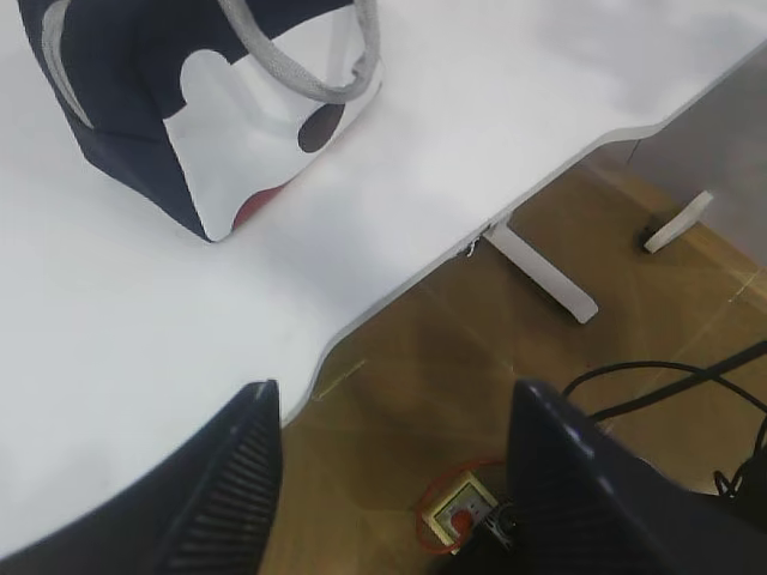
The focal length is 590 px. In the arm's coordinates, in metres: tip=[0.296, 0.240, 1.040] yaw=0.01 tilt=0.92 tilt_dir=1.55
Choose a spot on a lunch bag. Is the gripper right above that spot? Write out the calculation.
Lunch bag: at (205, 108)
Where the gripper would land: (373, 567)
Gap right in the image ≈ -0.112 m
Gap up in the image ≈ 0.249 m
Image right, in the arm's axes = (cos(yaw), sin(yaw)) = (cos(0.01), sin(0.01)) = (1.000, 0.010)
Image up, in the arm's axes = (-sin(yaw), cos(yaw)) = (-0.010, 1.000)
Move = gap right × image right + gap up × image up = -0.112 × (1.000, 0.010) + 0.249 × (-0.010, 1.000) = (-0.114, 0.248) m
Goal = tip + move = (0.296, 0.240) + (-0.114, 0.248) = (0.182, 0.488) m
Length of the move = √((-0.114)² + 0.248²) = 0.273 m
Lined up (within 0.02 m)? 0.273 ≥ 0.02, so no
